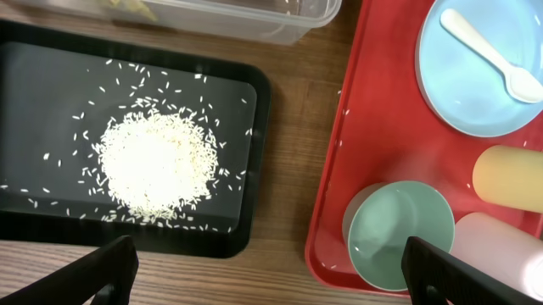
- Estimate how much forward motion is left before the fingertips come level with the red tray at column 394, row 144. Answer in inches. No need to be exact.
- The red tray at column 394, row 144: 9 in.
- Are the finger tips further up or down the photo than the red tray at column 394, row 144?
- The finger tips are further down in the photo.
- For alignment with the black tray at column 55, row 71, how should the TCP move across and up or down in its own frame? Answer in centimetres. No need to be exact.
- It's 21 cm left and 3 cm up in the gripper's frame.
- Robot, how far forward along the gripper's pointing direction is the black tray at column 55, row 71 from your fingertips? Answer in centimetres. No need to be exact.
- 20 cm ahead.
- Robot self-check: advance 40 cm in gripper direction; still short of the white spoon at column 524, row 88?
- No
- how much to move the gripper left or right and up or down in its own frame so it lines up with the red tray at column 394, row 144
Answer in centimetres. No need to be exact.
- The sideways and vertical offset from the gripper's axis to the red tray at column 394, row 144 is 14 cm right and 6 cm down.
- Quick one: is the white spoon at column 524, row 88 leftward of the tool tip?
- No
